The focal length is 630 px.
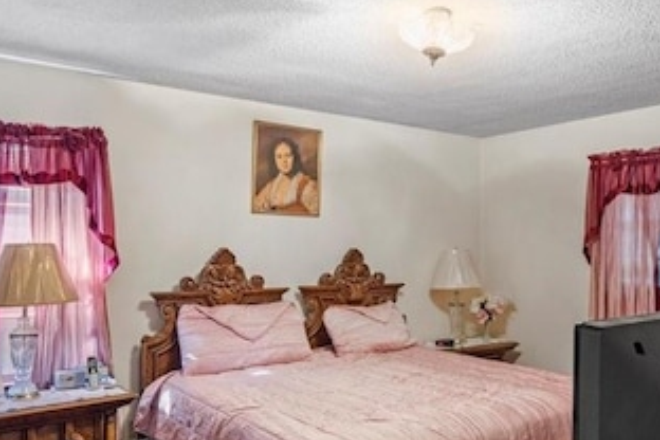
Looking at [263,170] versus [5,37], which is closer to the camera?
[5,37]

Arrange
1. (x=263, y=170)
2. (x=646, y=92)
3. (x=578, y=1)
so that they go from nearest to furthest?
(x=578, y=1) < (x=646, y=92) < (x=263, y=170)

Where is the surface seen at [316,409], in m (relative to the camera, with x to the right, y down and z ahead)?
(-0.05, 0.87, 2.84)

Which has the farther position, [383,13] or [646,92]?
[646,92]

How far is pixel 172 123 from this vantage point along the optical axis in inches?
159

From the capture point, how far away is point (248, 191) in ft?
14.0

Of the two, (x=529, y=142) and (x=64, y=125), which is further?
(x=529, y=142)

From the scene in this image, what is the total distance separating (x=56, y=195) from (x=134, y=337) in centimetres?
90

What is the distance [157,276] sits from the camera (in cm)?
394

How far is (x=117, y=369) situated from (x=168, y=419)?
590 mm

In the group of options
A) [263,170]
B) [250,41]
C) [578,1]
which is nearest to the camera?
[578,1]

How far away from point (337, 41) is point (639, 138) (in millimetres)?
2310

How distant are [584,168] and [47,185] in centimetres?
344

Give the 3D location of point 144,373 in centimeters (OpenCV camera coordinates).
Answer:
(-106, 91, 380)

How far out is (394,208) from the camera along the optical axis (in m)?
4.90

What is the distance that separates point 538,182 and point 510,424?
262cm

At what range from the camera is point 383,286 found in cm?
474

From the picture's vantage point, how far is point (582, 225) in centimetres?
439

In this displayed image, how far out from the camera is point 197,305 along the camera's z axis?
3955 millimetres

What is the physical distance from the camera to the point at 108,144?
383 centimetres

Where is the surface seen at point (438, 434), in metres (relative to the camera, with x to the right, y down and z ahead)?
(0.45, 0.88, 2.45)

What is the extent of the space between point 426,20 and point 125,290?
2.38 metres

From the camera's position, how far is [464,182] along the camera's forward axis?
5.28 meters
